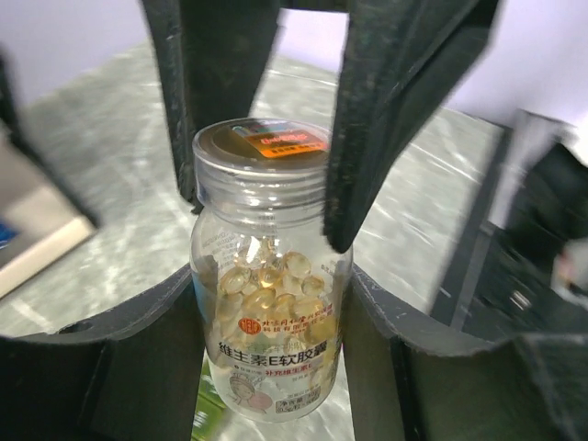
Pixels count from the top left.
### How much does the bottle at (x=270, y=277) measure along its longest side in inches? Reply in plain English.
Around 4.0 inches, longest side.

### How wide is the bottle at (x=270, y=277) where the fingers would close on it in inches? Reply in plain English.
1.9 inches wide.

